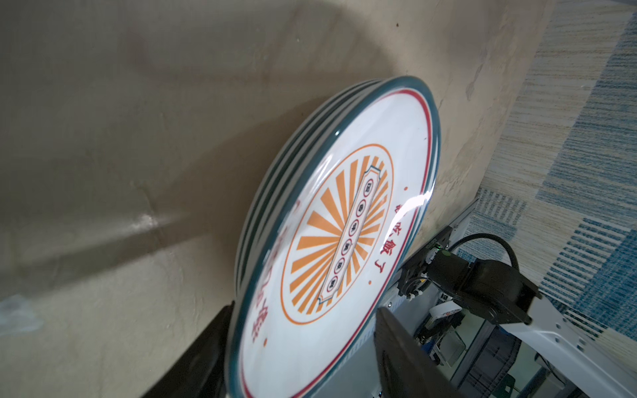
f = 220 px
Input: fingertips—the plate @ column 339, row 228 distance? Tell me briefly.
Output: Around 64 mm to the plate @ column 339, row 228.
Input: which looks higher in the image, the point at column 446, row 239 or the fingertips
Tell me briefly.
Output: In the image, the point at column 446, row 239 appears higher than the fingertips.
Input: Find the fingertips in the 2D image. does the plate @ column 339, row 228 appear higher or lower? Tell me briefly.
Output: The plate @ column 339, row 228 is higher in the 2D image.
